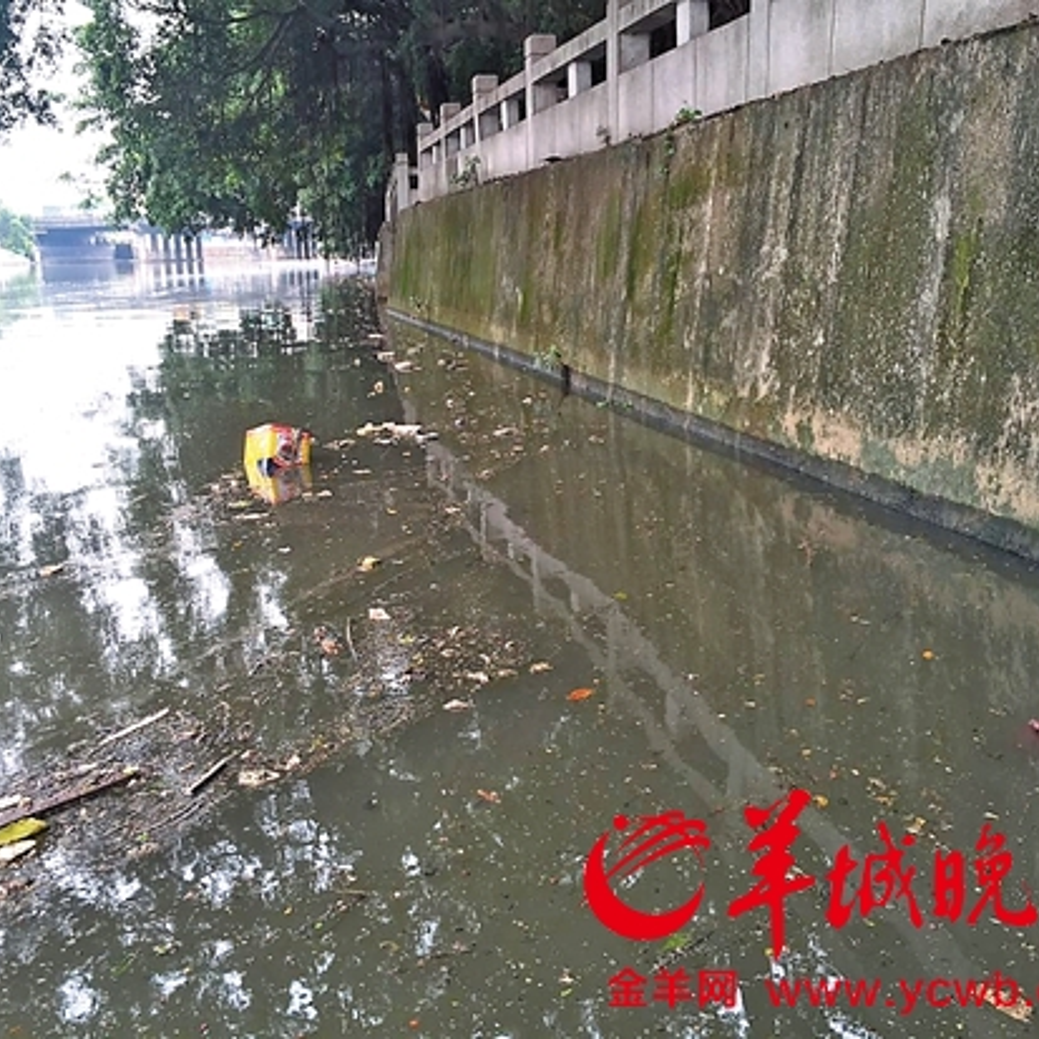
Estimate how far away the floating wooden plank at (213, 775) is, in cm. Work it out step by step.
Endpoints: (187, 795), (234, 752)
Physical span ≈ 17.3 cm
Apparent span = √((234 - 187)² + (795 - 752)²) = 64 px
Focal length ≈ 1050 px
Distance from the camera = focal length · physical span / apparent span = 1050 · 17.3 / 64 = 283.8 cm
